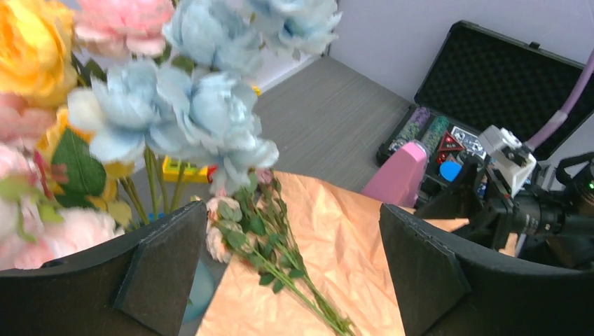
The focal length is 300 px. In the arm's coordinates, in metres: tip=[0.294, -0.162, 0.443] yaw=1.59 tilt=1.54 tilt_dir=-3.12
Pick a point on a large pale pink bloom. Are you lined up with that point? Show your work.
Large pale pink bloom: at (25, 122)
Spot straight below the gripper: below the picture
Error right in the picture ≈ -0.207 m
Error up in the picture ≈ 0.096 m
Picture right, in the arm's axes = (cos(yaw), sin(yaw)) = (cos(1.59), sin(1.59)) = (-0.019, 1.000)
Picture up, in the arm's axes = (-sin(yaw), cos(yaw)) = (-1.000, -0.019)
Move = error right × picture right + error up × picture up = -0.207 × (-0.019, 1.000) + 0.096 × (-1.000, -0.019) = (-0.092, -0.209) m
Target = tip + move = (0.294, -0.162) + (-0.092, -0.209) = (0.202, -0.371) m
Distance to move = √((-0.092)² + (-0.209)²) = 0.228 m
Lined up (within 0.02 m)? 0.228 ≥ 0.02, so no
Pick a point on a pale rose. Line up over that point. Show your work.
Pale rose: at (85, 230)
Spot straight below the gripper: below the picture
Error right in the picture ≈ -0.131 m
Error up in the picture ≈ 0.011 m
Picture right, in the arm's axes = (cos(yaw), sin(yaw)) = (cos(1.59), sin(1.59)) = (-0.019, 1.000)
Picture up, in the arm's axes = (-sin(yaw), cos(yaw)) = (-1.000, -0.019)
Move = error right × picture right + error up × picture up = -0.131 × (-0.019, 1.000) + 0.011 × (-1.000, -0.019) = (-0.009, -0.131) m
Target = tip + move = (0.294, -0.162) + (-0.009, -0.131) = (0.285, -0.293) m
Distance to move = √((-0.009)² + (-0.131)²) = 0.131 m
Lined up before the move (within 0.02 m)? 0.131 ≥ 0.02, so no
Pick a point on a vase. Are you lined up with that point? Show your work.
Vase: at (203, 285)
Spot straight below the gripper: below the picture
Error right in the picture ≈ -0.127 m
Error up in the picture ≈ 0.076 m
Picture right, in the arm's axes = (cos(yaw), sin(yaw)) = (cos(1.59), sin(1.59)) = (-0.019, 1.000)
Picture up, in the arm's axes = (-sin(yaw), cos(yaw)) = (-1.000, -0.019)
Move = error right × picture right + error up × picture up = -0.127 × (-0.019, 1.000) + 0.076 × (-1.000, -0.019) = (-0.074, -0.128) m
Target = tip + move = (0.294, -0.162) + (-0.074, -0.128) = (0.220, -0.290) m
Distance to move = √((-0.074)² + (-0.128)²) = 0.148 m
Lined up (within 0.02 m)? 0.148 ≥ 0.02, so no
